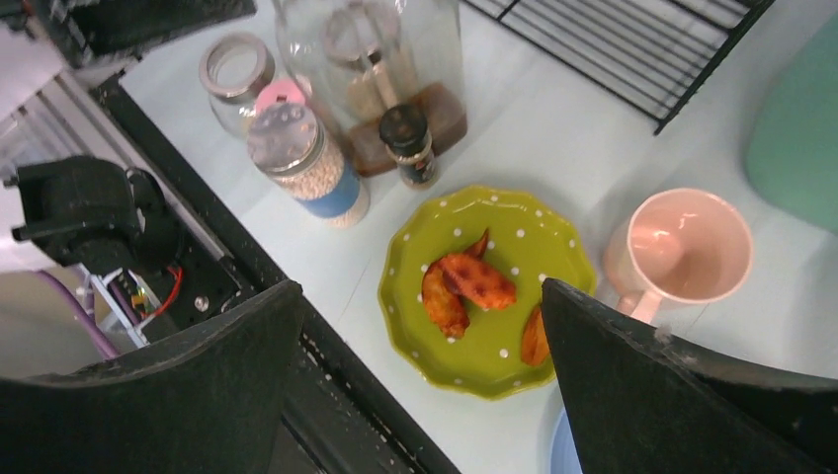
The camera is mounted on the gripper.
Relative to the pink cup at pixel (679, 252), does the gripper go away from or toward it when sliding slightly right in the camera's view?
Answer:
toward
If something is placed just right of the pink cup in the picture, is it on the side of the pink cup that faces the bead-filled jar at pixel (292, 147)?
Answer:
no
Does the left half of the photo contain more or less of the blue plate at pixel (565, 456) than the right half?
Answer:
less
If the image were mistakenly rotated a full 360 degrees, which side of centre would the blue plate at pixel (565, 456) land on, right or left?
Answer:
right
